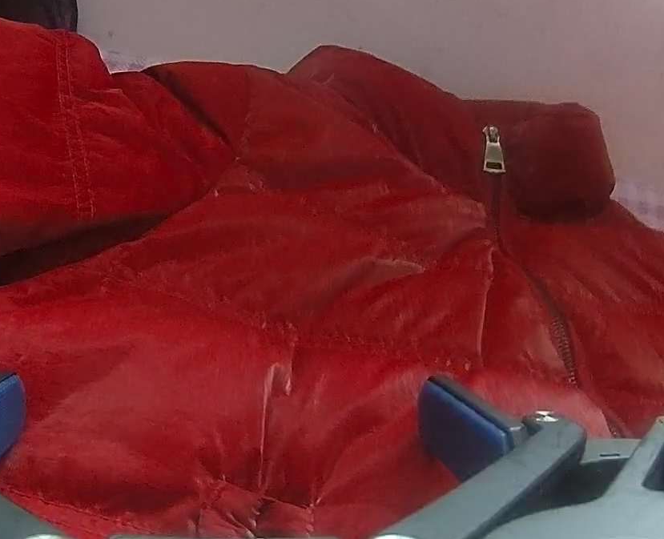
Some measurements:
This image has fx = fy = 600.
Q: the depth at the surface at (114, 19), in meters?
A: 0.469 m
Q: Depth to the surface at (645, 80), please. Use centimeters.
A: 49.5 cm
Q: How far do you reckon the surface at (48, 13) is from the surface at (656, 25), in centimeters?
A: 54.3 cm
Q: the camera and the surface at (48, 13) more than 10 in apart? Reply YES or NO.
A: YES
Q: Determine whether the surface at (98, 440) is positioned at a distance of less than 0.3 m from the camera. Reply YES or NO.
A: YES
